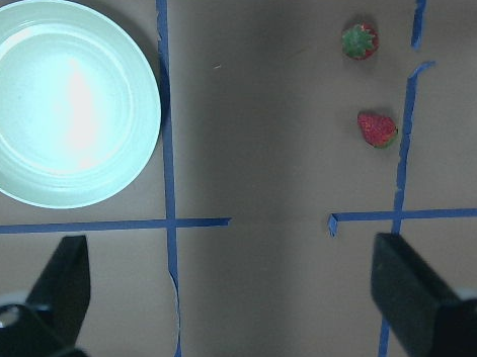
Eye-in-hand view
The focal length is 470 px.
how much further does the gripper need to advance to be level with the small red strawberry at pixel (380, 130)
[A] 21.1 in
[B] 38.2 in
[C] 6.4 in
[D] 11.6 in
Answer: D
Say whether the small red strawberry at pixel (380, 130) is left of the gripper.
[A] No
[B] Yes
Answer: A
